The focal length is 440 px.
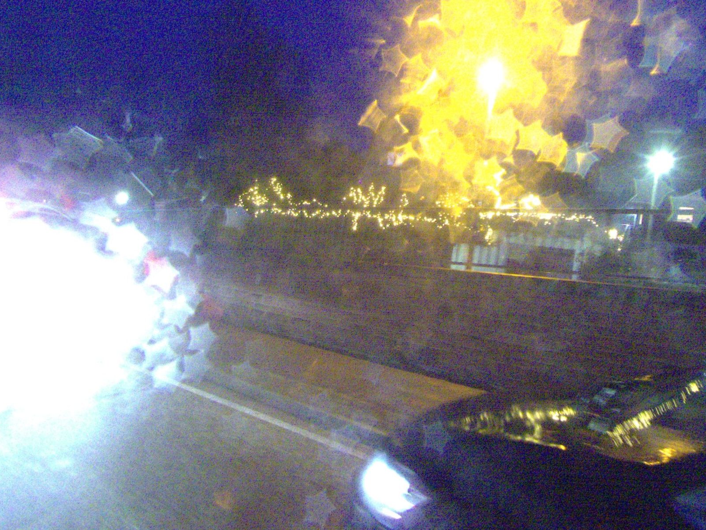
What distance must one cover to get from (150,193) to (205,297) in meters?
48.7

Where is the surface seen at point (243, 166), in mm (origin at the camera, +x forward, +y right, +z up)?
(36648, -9118, 7839)

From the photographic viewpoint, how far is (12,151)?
13.3ft

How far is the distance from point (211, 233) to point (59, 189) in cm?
660

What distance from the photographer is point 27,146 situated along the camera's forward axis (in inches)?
170

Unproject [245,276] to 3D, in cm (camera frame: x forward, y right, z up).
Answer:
(959, -237, -25)

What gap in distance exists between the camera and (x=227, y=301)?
9909 millimetres

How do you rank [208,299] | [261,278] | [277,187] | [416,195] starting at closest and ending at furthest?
[261,278] → [208,299] → [277,187] → [416,195]

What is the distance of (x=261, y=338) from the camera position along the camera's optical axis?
876 centimetres

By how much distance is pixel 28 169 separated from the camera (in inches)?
168

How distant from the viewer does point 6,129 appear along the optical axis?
13.5 feet

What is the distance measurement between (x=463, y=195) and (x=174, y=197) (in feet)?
59.0

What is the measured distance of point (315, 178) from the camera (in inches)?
837

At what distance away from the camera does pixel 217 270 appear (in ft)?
33.9

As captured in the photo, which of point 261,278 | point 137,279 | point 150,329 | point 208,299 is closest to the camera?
point 137,279

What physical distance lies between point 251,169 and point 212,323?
1081 inches

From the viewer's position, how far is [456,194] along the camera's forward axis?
63.4 feet

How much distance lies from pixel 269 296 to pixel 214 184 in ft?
103

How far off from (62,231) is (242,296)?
5.14 metres

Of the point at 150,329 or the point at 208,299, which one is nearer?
the point at 150,329

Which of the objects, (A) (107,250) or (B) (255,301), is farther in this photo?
(B) (255,301)

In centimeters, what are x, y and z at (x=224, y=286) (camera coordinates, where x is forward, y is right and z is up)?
(1004, -295, -48)

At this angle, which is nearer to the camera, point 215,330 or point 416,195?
point 215,330
